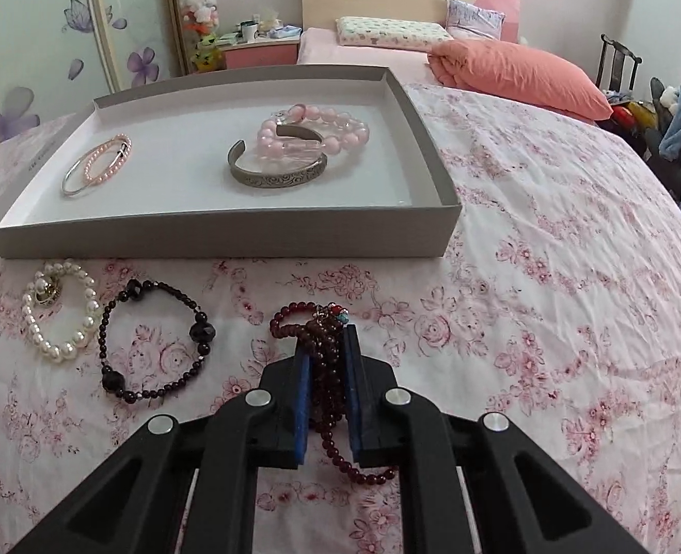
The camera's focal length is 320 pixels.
closest to cam between the point at <435, 8> and the point at <344, 209>?
Answer:
the point at <344, 209>
Distance of the point at <374, 309> from the lens?
Answer:
roughly 14.2cm
how far between the point at <434, 27> and the point at <371, 45>
Answer:
roughly 50.5cm
Let me check the distance from the point at <374, 309> to the point at <539, 121>.
Answer:
roughly 33.1cm
Please determine whether the point at <371, 45> is closer to the camera than the point at <539, 121>.
Answer:
no
Camera distance of the point at <563, 388>?
Answer:
roughly 11.7cm
Estimate depth: the point at <434, 27>.
Answer:
roughly 142.1cm
